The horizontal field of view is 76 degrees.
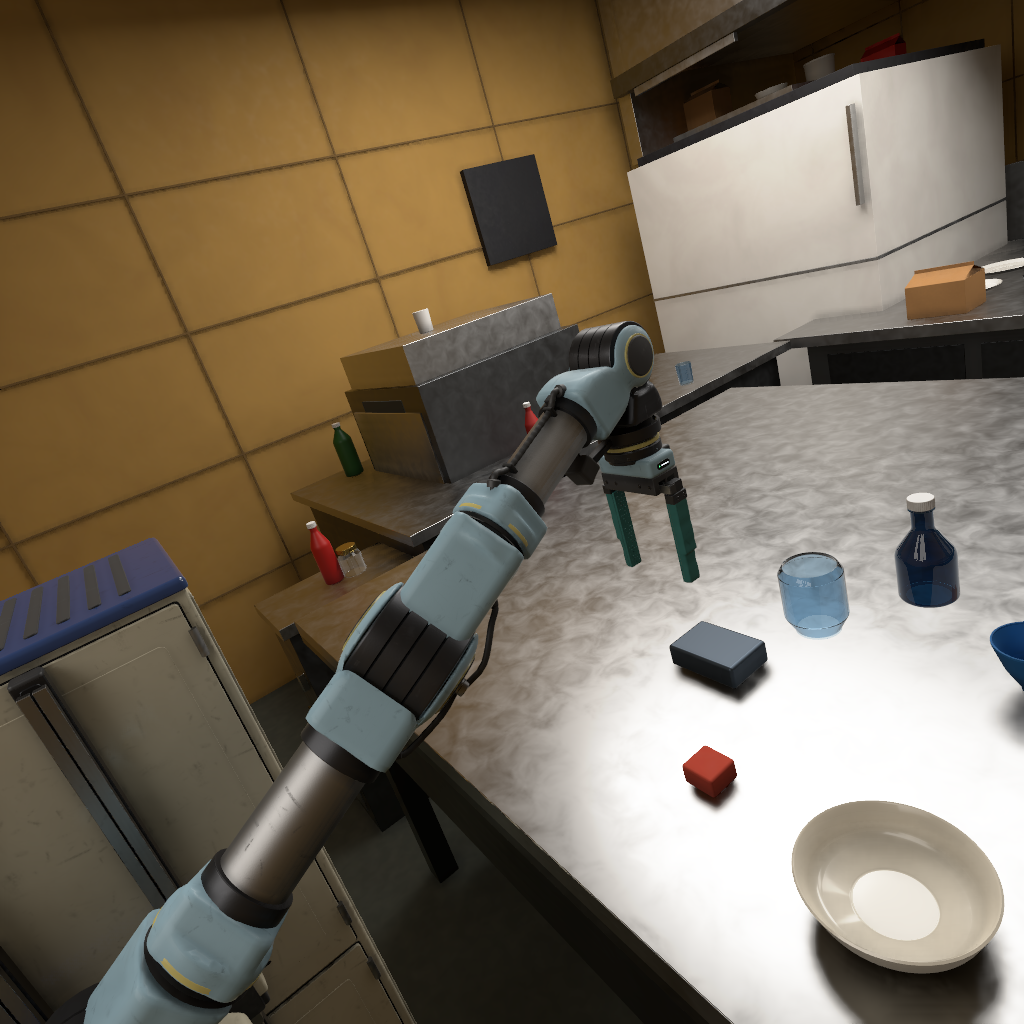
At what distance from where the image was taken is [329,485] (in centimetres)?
313.4

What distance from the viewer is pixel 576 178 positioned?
4.128 meters

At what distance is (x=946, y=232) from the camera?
3.275 meters

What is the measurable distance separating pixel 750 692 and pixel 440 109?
3.638 m

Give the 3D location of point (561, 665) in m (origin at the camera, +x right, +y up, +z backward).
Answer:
(0.092, -0.285, -1.221)

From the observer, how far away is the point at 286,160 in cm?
317.3

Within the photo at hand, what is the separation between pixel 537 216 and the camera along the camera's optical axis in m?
3.951

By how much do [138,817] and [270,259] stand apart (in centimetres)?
306.9

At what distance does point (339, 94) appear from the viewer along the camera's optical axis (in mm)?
3271

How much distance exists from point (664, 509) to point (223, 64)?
114.98 inches

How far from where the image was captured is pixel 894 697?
0.914m

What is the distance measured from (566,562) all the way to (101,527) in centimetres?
236.9

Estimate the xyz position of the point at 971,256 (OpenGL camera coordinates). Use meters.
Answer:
(2.414, 1.342, -3.452)

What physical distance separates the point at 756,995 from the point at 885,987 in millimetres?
114

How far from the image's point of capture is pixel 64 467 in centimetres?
283.2

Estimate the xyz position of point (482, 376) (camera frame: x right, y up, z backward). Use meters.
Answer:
(-0.115, 0.526, -2.552)

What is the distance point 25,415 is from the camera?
8.973 feet

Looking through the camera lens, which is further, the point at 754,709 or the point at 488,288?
the point at 488,288

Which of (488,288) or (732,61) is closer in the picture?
(488,288)

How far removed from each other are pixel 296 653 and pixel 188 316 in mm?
1851

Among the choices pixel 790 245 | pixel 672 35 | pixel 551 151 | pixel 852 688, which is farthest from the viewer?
pixel 551 151

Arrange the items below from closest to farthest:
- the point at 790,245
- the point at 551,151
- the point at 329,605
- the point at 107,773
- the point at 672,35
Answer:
the point at 107,773 → the point at 329,605 → the point at 790,245 → the point at 672,35 → the point at 551,151

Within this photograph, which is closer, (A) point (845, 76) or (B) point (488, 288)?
(A) point (845, 76)
